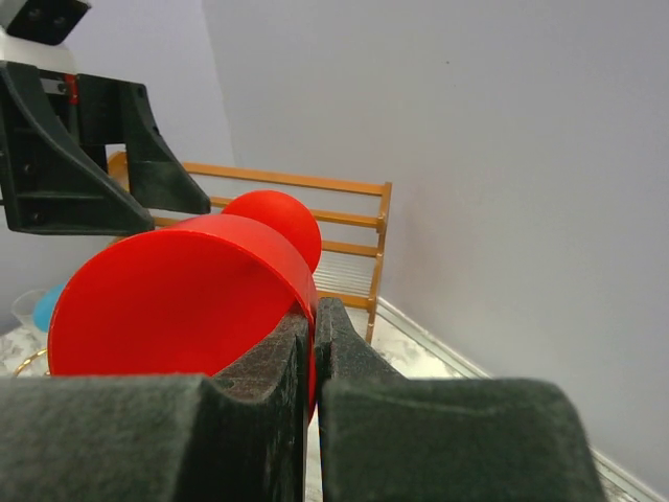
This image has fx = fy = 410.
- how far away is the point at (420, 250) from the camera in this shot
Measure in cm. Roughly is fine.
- 73 centimetres
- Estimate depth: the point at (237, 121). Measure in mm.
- 962 millimetres
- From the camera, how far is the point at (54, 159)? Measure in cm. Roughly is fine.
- 25 centimetres
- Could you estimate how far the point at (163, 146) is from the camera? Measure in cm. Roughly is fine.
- 33 centimetres
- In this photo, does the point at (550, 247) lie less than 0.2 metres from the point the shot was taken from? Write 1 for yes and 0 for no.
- 0
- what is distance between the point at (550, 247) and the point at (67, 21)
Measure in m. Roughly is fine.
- 0.56 metres
